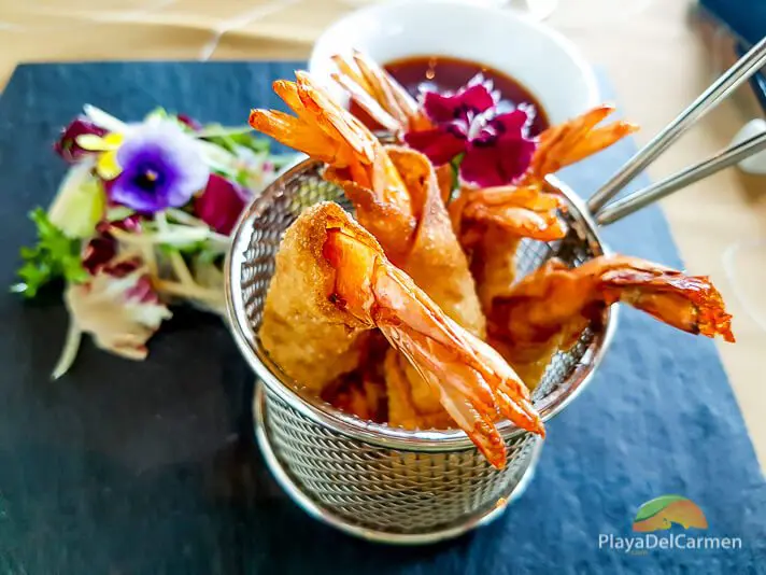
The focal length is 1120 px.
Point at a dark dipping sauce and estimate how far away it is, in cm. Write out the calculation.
Location: (452, 82)
Edges: (385, 69), (542, 108)
Apparent span = sqrt((542 - 385)**2 + (108 - 69)**2) = 162 px
True span ~ 5.5 cm
Distance = focal length * true span / apparent span = 1120 * 5.5 / 162 = 38.0 cm
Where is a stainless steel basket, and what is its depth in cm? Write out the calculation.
Location: (371, 451)
Edges: (229, 270), (510, 496)
Apparent span = sqrt((510 - 229)**2 + (496 - 270)**2) = 361 px
True span ~ 9.2 cm
Distance = focal length * true span / apparent span = 1120 * 9.2 / 361 = 28.5 cm
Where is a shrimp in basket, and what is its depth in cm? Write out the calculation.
Location: (382, 205)
Edges: (298, 72), (482, 337)
Apparent span = sqrt((482 - 298)**2 + (337 - 72)**2) = 323 px
True span ~ 7.5 cm
Distance = focal length * true span / apparent span = 1120 * 7.5 / 323 = 26.0 cm
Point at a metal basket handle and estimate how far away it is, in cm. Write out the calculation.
Location: (669, 137)
Edges: (598, 223), (764, 64)
Apparent span = sqrt((764 - 598)**2 + (223 - 64)**2) = 230 px
True span ~ 5.2 cm
Distance = focal length * true span / apparent span = 1120 * 5.2 / 230 = 25.3 cm
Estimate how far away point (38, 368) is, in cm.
32.6
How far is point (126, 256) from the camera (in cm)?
34.5
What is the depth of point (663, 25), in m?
0.477
